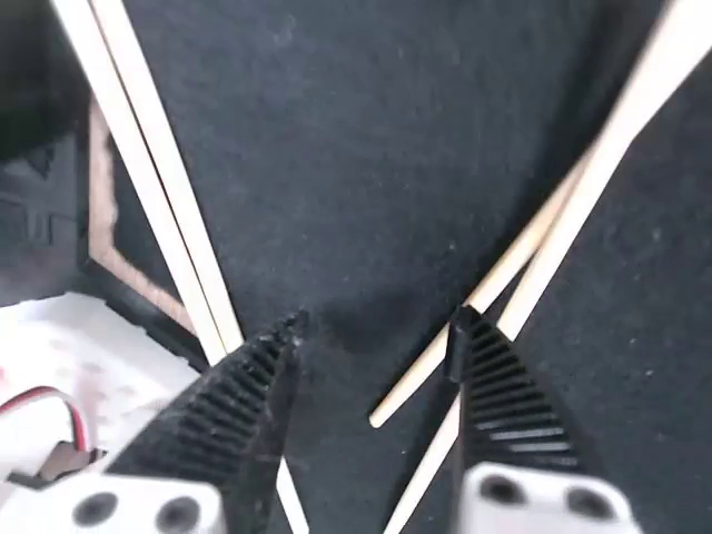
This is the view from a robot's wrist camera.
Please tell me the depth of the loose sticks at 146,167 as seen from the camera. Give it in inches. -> Roughly 4.8 inches
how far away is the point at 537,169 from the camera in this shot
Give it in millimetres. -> Roughly 121 millimetres
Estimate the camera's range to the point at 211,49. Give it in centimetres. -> Roughly 11.1 centimetres
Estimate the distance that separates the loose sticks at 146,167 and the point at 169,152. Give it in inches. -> Roughly 0.3 inches
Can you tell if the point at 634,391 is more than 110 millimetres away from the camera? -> Yes
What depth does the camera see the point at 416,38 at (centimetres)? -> Roughly 10.9 centimetres
